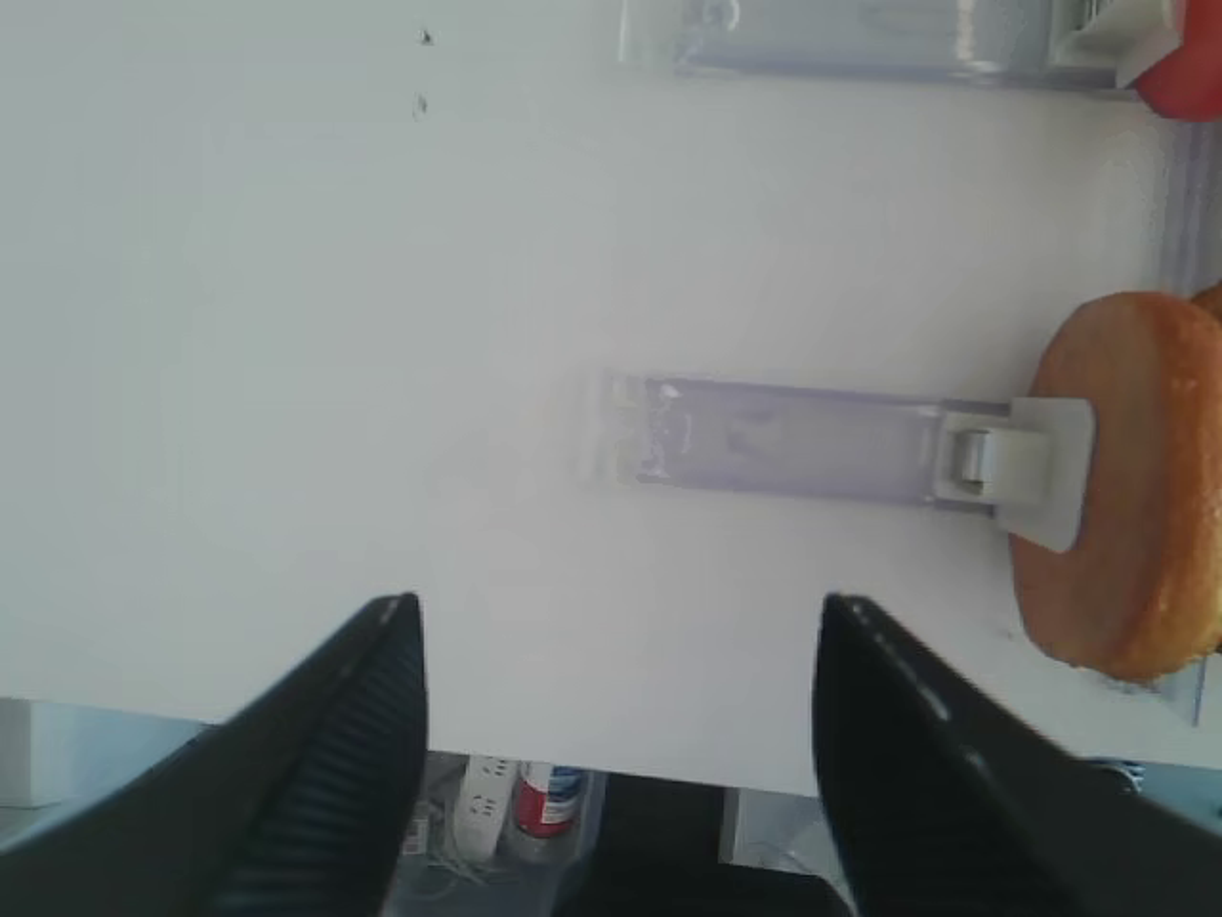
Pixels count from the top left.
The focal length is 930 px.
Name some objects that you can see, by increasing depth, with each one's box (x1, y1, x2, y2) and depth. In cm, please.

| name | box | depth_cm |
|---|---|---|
| brown round bun | [1010, 292, 1222, 680] | 19.8 |
| clear plastic strip | [594, 374, 1008, 508] | 29.4 |
| red and white can | [514, 762, 586, 839] | 32.0 |

